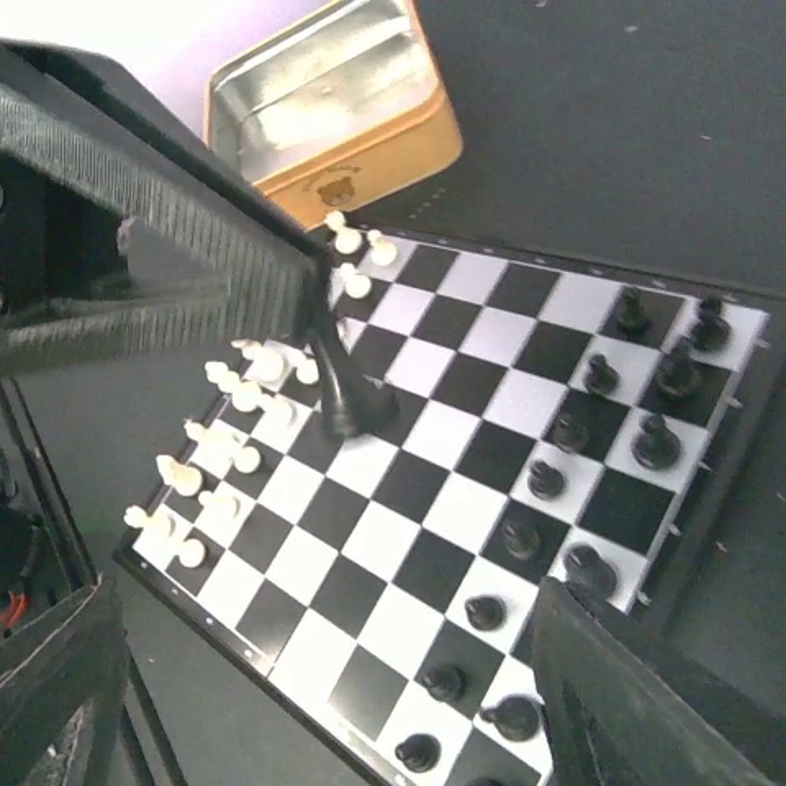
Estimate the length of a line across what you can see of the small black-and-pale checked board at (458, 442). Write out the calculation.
Actual span: about 27.2 cm
Opposite edges: (286, 706), (577, 263)
Apparent span = sqrt((577 - 286)^2 + (706 - 263)^2) = 530 px
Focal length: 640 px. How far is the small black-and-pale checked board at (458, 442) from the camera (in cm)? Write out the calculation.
Depth = focal length * actual span / apparent span = 640 * 27.2 / 530 = 32.8 cm
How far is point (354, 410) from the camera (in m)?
0.138
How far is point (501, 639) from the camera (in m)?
0.273
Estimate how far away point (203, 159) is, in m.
0.135
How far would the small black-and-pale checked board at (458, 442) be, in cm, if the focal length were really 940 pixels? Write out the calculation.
Depth = focal length * actual span / apparent span = 940 * 27.2 / 530 = 48.2 cm
